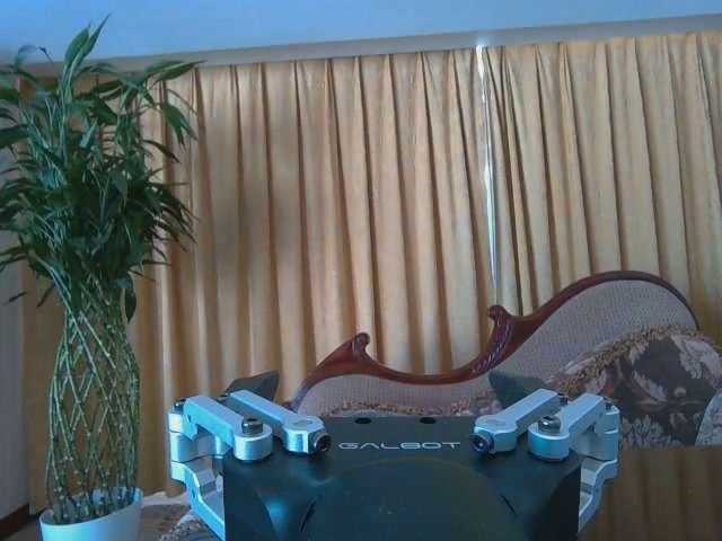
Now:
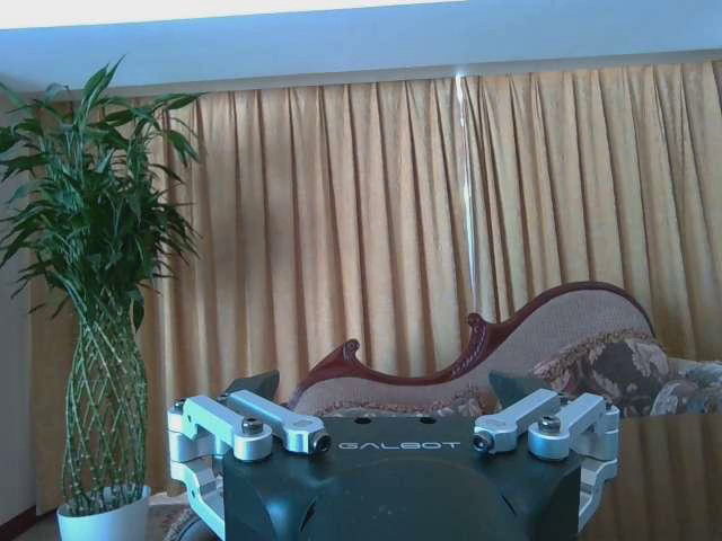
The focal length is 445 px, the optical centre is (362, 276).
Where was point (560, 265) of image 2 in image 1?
[589, 253]
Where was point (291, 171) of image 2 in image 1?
[297, 151]
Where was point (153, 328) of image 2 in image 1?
[151, 319]
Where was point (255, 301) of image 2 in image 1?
[258, 291]
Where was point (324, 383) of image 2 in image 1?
[331, 381]
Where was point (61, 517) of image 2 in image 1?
[44, 525]
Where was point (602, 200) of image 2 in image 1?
[637, 182]
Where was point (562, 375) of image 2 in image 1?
[598, 376]
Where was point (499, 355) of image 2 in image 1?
[524, 352]
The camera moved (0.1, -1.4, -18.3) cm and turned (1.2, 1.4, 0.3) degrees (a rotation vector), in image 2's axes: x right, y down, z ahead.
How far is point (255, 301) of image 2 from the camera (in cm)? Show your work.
Match in image 1: (258, 291)
Lens distortion: small
With the camera's turn undone = (258, 291) rotated by (-1.2, -1.4, -0.3) degrees = (246, 301)
Shift in x = 246 - 255 = -9 px, too small to triangulate
Depth by eye ~ 251.9 cm
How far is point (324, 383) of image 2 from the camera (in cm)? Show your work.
Match in image 1: (331, 381)
Lens distortion: small
With the camera's turn undone = (331, 381) rotated by (-1.2, -1.4, -0.3) degrees = (320, 391)
Shift in y = 391 - 383 = 8 px, too small to triangulate
Depth by eye ~ 191.7 cm
